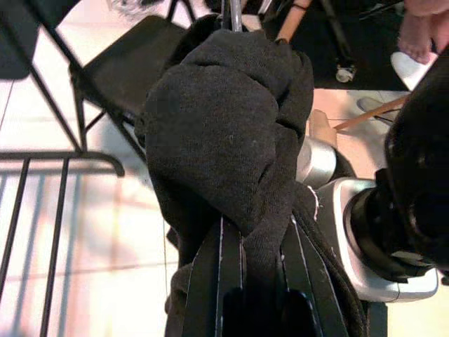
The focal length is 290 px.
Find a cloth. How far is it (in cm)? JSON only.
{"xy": [222, 122], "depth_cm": 8.7}
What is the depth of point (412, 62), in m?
0.902
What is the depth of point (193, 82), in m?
0.093
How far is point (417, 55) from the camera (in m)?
0.882
